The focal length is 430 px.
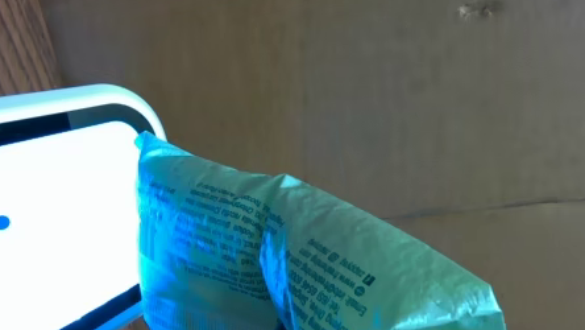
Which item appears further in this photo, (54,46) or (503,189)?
(54,46)

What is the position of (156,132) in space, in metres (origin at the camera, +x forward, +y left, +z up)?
(0.174, 0.053, 0.013)

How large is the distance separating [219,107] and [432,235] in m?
0.135

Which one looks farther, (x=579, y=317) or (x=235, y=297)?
(x=579, y=317)

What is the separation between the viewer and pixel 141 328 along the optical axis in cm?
27.7

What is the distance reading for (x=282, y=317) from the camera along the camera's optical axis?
8.3 cm

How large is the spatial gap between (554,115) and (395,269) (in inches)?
6.45

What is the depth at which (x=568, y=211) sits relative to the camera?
201mm

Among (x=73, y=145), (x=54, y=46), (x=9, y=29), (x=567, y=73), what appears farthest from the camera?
(x=54, y=46)

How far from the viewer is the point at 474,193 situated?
212 mm

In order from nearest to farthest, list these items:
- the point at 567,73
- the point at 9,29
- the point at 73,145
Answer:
the point at 73,145 → the point at 567,73 → the point at 9,29

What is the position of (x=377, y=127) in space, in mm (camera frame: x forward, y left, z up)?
(220, -45, 19)

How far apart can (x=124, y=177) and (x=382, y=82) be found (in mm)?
128

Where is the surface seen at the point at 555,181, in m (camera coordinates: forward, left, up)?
(0.201, -0.131, -0.008)

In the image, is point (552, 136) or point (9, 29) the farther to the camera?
point (9, 29)

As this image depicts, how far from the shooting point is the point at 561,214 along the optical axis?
203mm

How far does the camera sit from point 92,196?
6.06 inches

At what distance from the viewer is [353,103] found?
0.221 m

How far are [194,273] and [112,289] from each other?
0.066 m

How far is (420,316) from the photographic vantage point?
75mm

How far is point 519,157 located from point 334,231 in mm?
157

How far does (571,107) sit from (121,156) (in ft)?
0.654

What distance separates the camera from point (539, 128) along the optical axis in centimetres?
19.9
